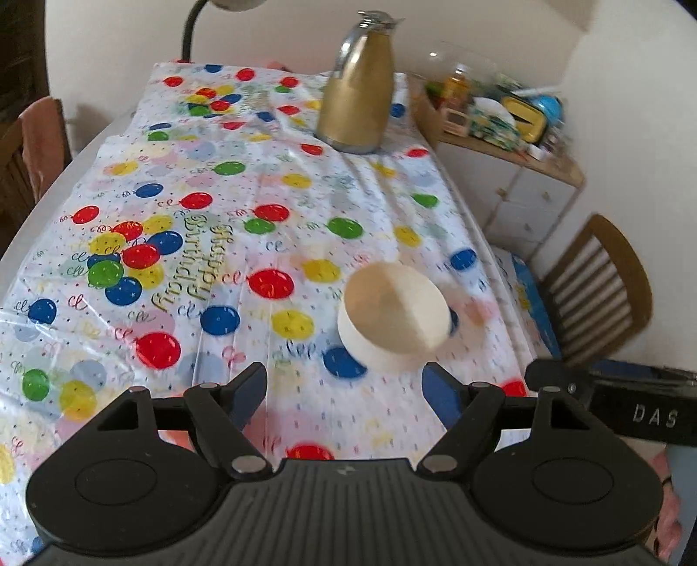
(1) Estimate depth: the spot at pixel [245, 360]. In centimetres, please.
Solution: 30.1 cm
(2) What depth does the camera see the spot at pixel [335, 163] at, in centimetres?
Solution: 54.4 cm
(3) Is the spot at pixel [245, 130] at less than 40 cm from the camera? Return a boolean.
Solution: False
(4) Let me know the depth of the spot at pixel [312, 193]. In centimetres, please.
Solution: 48.7 cm
(5) Distance of the spot at pixel [205, 109] from camera < 30 cm? Return a boolean.
Solution: False
(6) How far is the spot at pixel [495, 227] from where the picture was taken, in centimetres?
Solution: 98.2 cm
